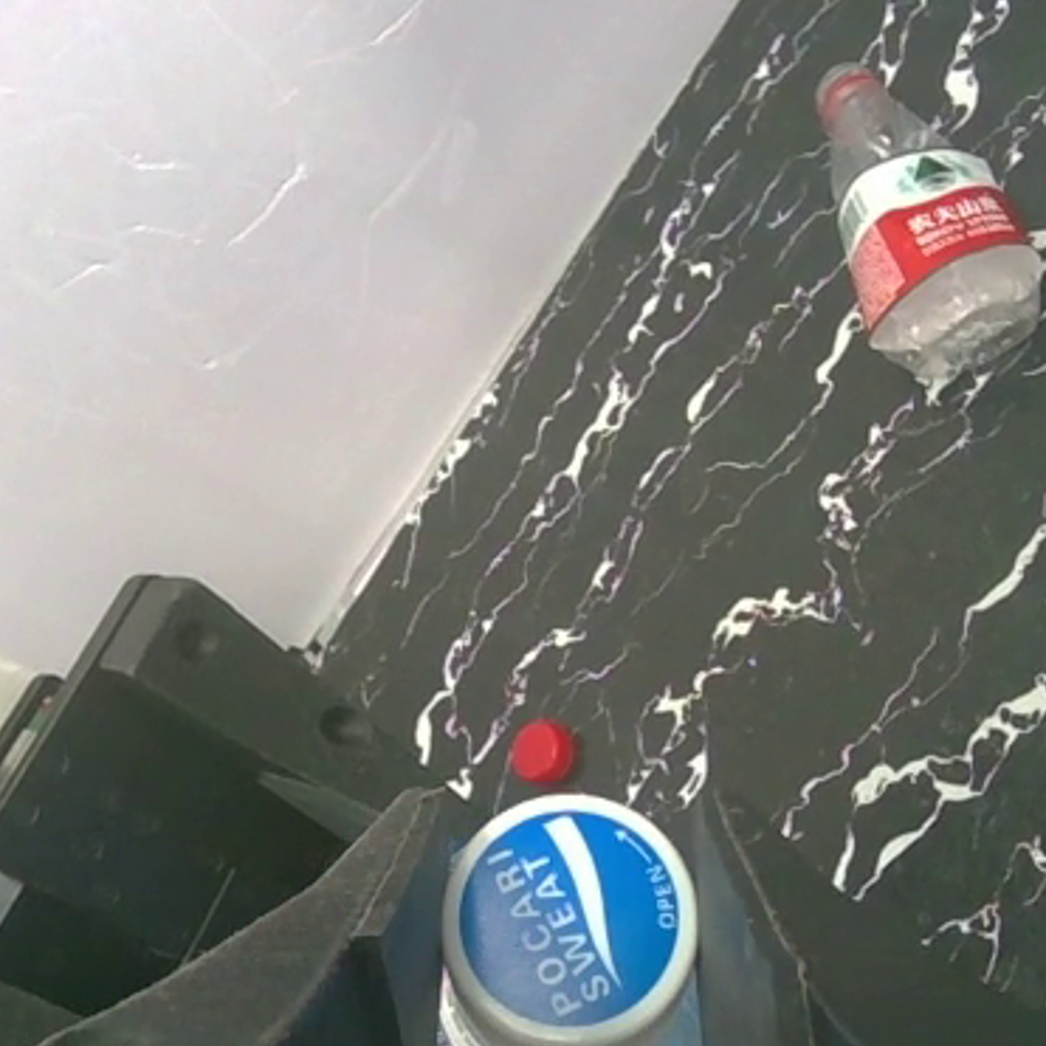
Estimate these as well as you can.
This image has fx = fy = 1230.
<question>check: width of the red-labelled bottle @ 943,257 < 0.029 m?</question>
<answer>Nope</answer>
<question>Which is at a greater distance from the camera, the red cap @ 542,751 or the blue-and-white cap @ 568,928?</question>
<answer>The red cap</answer>
